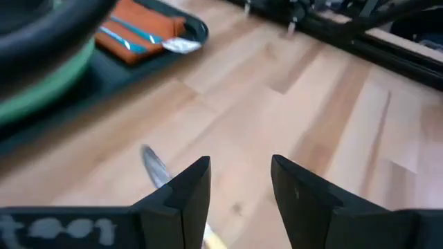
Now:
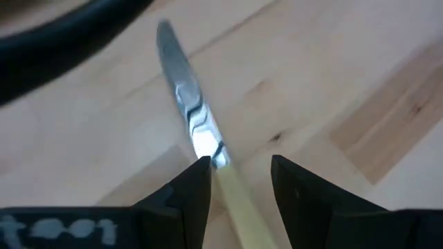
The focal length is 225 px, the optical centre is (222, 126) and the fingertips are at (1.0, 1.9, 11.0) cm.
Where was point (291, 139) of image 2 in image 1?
[246, 209]
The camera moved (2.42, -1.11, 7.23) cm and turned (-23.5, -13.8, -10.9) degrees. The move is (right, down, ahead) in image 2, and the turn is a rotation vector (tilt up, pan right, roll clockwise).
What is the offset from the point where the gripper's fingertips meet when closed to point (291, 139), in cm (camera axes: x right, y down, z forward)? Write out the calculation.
Match in image 1: (246, 209)
Lens distortion: small
With the camera's turn undone = (246, 209) rotated by (23.5, 13.8, 10.9) degrees = (293, 123)
Disparity in y = 123 - 139 = -16 px
Pixels from centre = 123 - 126 = -3 px
Depth = (focal length × move down - pixels from centre × move ahead) / disparity = (225 × (-1.11) - (-3) × 7.23) / (-16) = (-249.75 - (-21.69)) / (-16) = -228.06 / (-16) = 14.3 cm
Right of the camera = (x - centre x) × depth / focal length = (291 - 222) × 14.3 / 225 = 4.4 cm
Down from the camera = (y - centre y) × depth / focal length = (139 - 126) × 14.3 / 225 = 0.8 cm
From the fingertips = (right, down, depth) - fingertips = (4.4, 0.8, 14.3) - (1.0, 1.9, 11.0) = (3.4, -1.1, 3.3) cm
Is that point where the fingertips would close? no
